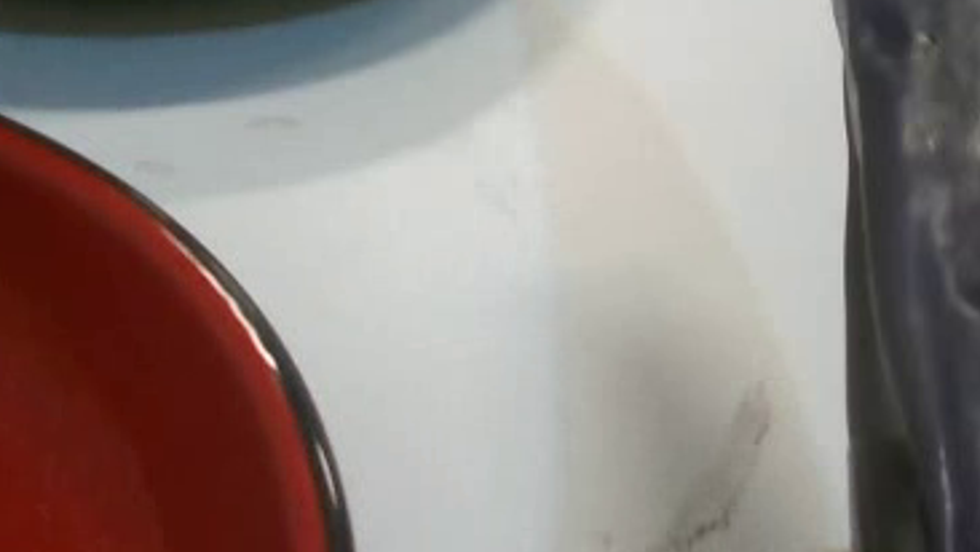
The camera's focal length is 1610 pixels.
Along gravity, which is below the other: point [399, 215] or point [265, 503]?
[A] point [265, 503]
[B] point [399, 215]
B
